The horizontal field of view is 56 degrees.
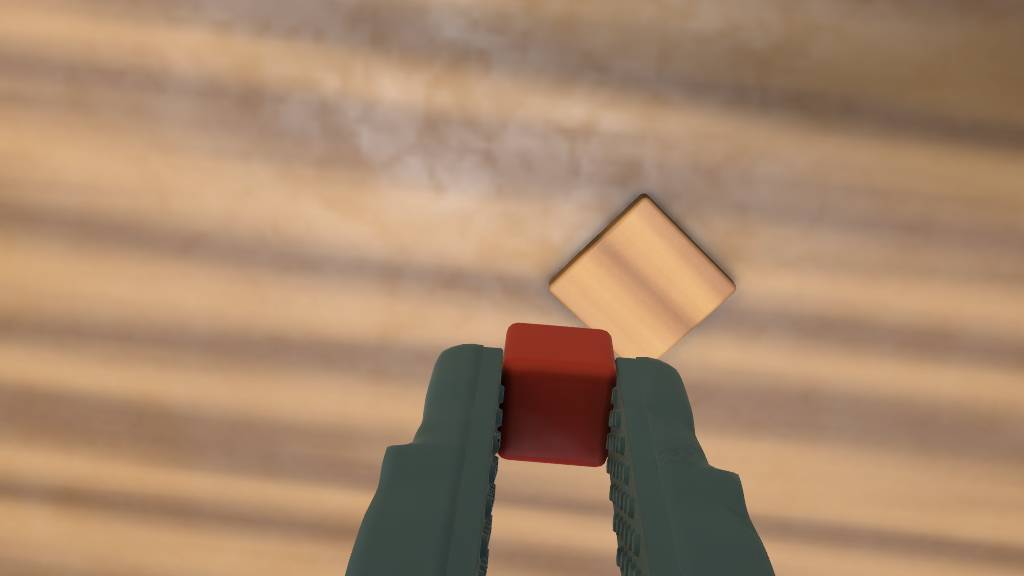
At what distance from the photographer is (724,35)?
0.496m

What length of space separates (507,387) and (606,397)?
1.6 centimetres

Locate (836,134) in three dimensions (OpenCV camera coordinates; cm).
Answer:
(17.3, -8.2, 51.1)

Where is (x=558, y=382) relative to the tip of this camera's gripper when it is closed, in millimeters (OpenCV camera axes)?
(0, -3, -10)

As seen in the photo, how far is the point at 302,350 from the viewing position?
1.845 ft

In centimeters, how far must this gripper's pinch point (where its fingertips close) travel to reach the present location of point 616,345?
37.6

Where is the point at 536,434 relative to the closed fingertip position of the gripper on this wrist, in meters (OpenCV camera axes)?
(-0.003, 0.006, -0.007)

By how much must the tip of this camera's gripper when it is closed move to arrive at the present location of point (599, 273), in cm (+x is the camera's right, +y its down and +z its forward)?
(4.0, -2.7, 35.9)

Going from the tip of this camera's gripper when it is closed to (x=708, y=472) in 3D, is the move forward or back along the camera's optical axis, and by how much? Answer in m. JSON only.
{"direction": "back", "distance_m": 0.041}

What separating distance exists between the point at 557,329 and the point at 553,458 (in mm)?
23

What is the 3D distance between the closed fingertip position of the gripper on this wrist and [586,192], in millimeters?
367

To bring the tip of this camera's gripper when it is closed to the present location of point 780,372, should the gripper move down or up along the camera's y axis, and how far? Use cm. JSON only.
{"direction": "down", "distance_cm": 3.0}

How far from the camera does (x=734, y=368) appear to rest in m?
0.556

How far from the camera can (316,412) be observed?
0.575 metres

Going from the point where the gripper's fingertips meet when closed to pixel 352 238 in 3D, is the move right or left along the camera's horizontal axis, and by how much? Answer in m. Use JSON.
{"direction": "left", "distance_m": 0.097}

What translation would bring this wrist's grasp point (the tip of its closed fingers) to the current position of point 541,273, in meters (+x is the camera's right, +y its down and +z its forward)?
(0.009, -0.027, 0.375)

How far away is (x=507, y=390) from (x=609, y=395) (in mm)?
17

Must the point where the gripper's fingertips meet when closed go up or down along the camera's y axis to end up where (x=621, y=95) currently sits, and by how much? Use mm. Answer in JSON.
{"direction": "up", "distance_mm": 121}

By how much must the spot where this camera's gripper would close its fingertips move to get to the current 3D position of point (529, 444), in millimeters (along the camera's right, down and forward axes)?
(-5, 8, -7)

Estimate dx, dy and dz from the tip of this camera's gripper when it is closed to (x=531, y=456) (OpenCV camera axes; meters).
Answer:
(-0.004, 0.010, -0.006)
